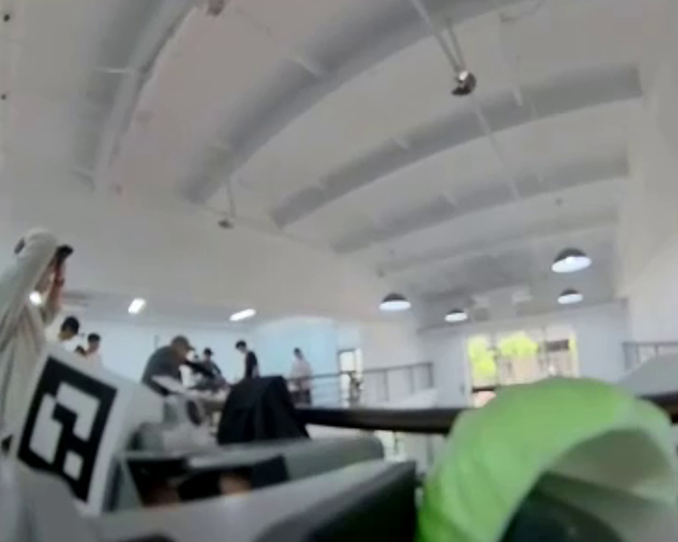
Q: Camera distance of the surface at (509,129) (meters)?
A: Around 2.728 meters.
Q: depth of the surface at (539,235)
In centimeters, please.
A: 425.2 centimeters.
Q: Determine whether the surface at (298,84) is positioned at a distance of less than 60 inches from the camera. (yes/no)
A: no
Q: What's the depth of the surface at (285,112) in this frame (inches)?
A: Estimated at 113.1 inches.
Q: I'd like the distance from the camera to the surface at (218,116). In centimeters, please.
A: The camera is 297.6 centimeters from the surface at (218,116).
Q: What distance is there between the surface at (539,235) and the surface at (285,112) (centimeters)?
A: I get 442.0 centimeters.
